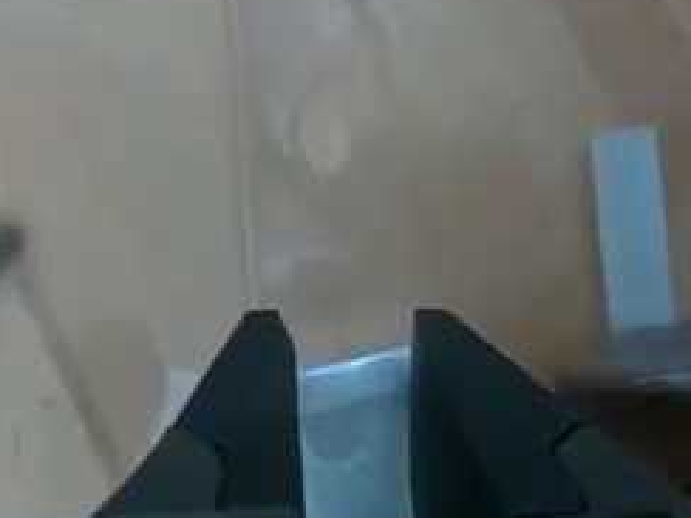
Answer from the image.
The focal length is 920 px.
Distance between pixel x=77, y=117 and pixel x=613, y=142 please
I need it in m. 0.08
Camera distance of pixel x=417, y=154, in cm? 13
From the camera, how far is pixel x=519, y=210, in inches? 5
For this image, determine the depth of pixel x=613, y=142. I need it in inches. 5
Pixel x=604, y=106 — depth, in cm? 13
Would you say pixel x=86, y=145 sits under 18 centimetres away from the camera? yes
